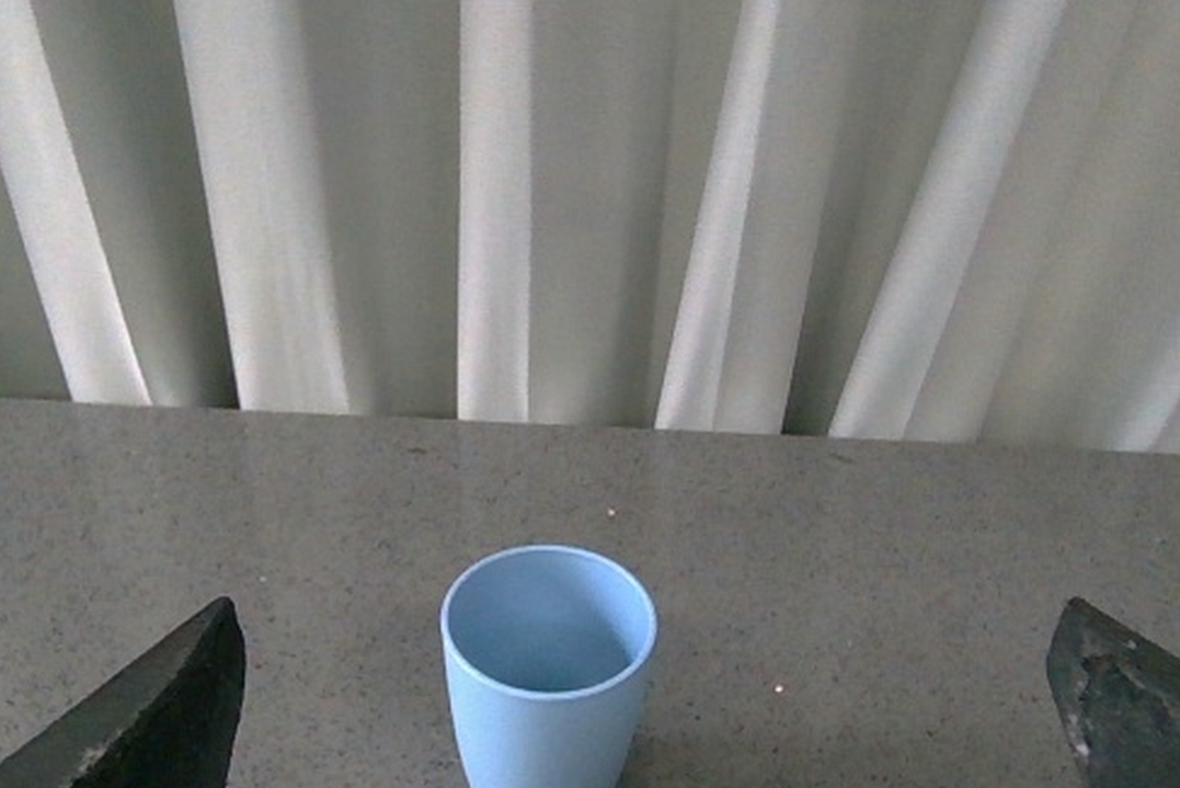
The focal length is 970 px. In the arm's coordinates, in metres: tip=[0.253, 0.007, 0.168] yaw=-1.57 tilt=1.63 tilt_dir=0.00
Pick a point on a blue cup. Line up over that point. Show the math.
Blue cup: at (543, 624)
Where the gripper would land: below the image
Offset right in the image ≈ -0.004 m
Offset up in the image ≈ 0.236 m
Image right, in the arm's axes = (cos(yaw), sin(yaw)) = (cos(-1.57), sin(-1.57)) = (0.001, -1.000)
Image up, in the arm's axes = (-sin(yaw), cos(yaw)) = (1.000, 0.001)
Move = offset right * image right + offset up * image up = -0.004 * (0.001, -1.000) + 0.236 * (1.000, 0.001) = (0.236, 0.004) m
Goal = tip + move = (0.253, 0.007) + (0.236, 0.004) = (0.489, 0.011) m
Length of the move = sqrt(0.236^2 + 0.004^2) = 0.236 m
Lined up before moving (within 0.02 m)? 0.236 >= 0.02, so no
